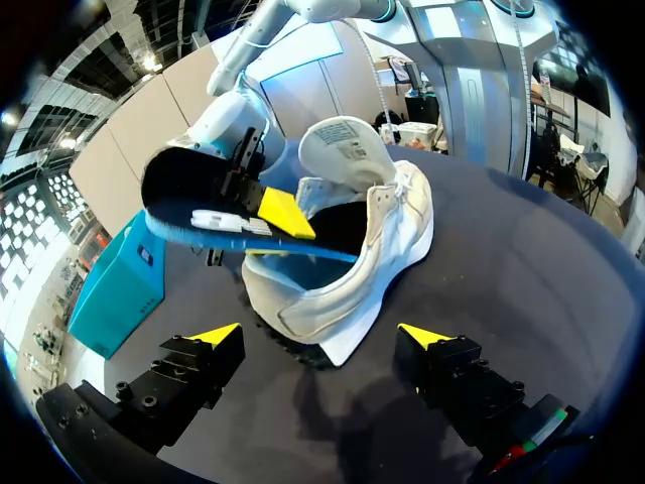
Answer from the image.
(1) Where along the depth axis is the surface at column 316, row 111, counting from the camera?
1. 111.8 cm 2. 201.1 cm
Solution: 2
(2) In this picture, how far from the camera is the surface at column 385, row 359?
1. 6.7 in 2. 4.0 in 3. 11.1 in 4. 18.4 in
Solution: 1
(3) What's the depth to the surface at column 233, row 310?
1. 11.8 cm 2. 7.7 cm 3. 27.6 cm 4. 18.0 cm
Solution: 3
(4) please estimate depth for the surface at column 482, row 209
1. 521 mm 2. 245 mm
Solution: 2
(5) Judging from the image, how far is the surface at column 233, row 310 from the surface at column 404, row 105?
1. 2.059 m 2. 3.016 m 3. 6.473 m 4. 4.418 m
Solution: 2
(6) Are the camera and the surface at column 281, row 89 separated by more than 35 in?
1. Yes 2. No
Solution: 1
